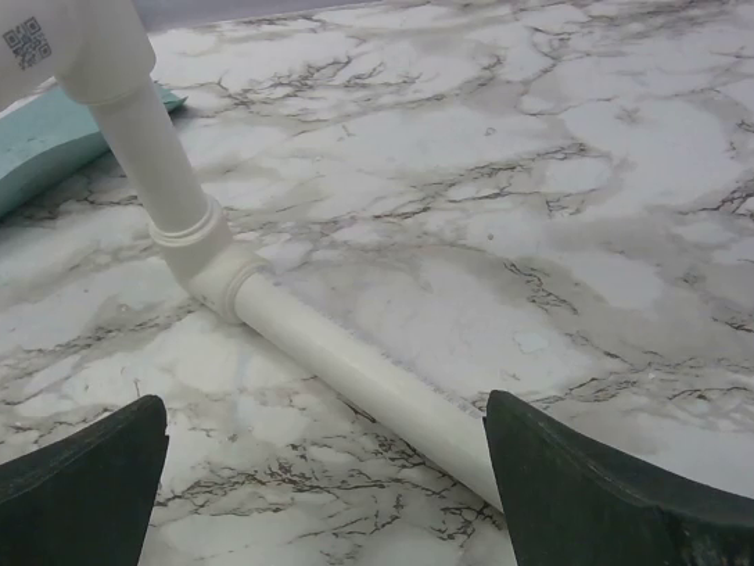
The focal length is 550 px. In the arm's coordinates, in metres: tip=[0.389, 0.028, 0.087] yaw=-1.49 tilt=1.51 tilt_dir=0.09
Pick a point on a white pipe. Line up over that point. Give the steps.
White pipe: at (448, 436)
Where the gripper would land: (358, 502)
Gap right in the image ≈ 0.036 m
Gap up in the image ≈ 0.015 m
Image right, in the arm's axes = (cos(yaw), sin(yaw)) = (cos(-1.49), sin(-1.49)) = (0.081, -0.997)
Image up, in the arm's axes = (-sin(yaw), cos(yaw)) = (0.997, 0.081)
Move = gap right × image right + gap up × image up = 0.036 × (0.081, -0.997) + 0.015 × (0.997, 0.081) = (0.018, -0.035) m
Goal = tip + move = (0.389, 0.028) + (0.018, -0.035) = (0.407, -0.007) m
Distance to move = √(0.018² + (-0.035)²) = 0.039 m
Lined up already (within 0.02 m)? 0.039 ≥ 0.02, so no
